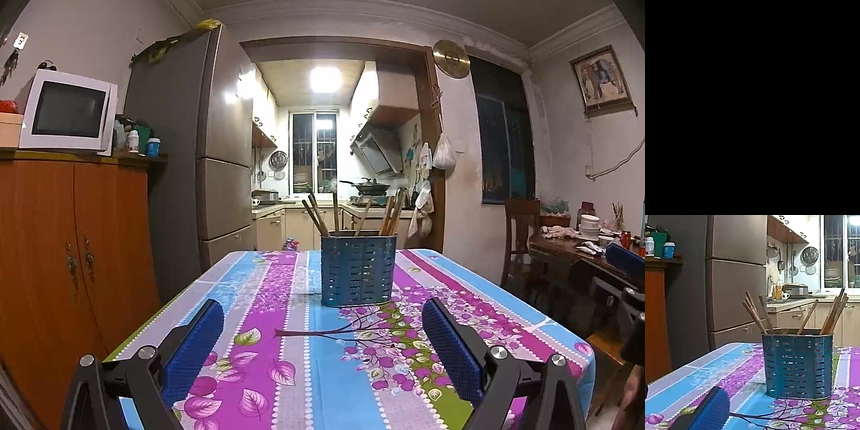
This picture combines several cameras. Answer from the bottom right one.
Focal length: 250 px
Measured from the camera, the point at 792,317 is 2222 mm away.
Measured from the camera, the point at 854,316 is 3106 mm away.
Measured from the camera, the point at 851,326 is 3147 mm away.
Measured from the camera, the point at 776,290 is 3332 mm away.
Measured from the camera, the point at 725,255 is 1223 mm away.
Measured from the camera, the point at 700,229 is 1177 mm away.
